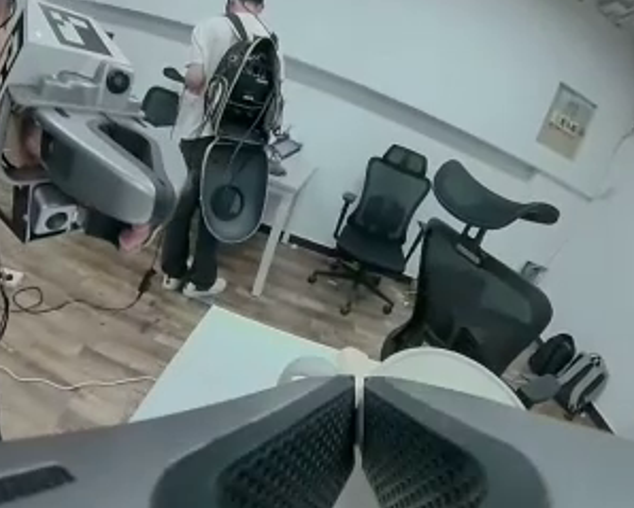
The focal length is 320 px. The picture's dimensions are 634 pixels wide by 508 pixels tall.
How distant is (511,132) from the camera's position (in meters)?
2.26

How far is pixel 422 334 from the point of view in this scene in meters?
1.11

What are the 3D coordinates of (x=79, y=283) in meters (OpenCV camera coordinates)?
(-1.276, 0.183, 1.571)

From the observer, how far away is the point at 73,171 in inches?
6.08

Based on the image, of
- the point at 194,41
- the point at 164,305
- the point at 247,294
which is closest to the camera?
the point at 194,41

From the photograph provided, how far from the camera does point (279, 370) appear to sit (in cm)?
57.1

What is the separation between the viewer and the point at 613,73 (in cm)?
188.1

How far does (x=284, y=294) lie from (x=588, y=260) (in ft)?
8.84

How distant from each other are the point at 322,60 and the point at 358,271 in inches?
67.22

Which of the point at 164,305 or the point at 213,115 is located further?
the point at 164,305

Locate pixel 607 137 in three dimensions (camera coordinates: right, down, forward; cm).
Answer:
(266.0, -103.0, 212.7)

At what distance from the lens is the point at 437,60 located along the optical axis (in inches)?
83.04

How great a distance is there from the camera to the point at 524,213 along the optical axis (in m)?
0.64

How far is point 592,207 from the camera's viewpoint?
240.6 cm

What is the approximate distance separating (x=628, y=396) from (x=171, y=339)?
9.854ft

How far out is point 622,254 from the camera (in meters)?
1.99

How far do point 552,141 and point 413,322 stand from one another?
2.30m

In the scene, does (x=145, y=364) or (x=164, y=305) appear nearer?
(x=145, y=364)

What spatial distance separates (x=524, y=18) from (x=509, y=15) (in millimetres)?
139

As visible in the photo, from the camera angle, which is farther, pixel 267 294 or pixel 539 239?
pixel 539 239

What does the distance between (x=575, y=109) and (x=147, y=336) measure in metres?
3.52

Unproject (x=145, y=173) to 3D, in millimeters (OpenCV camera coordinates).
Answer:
(-95, -42, 165)

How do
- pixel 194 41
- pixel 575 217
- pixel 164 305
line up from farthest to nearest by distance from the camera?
1. pixel 575 217
2. pixel 164 305
3. pixel 194 41
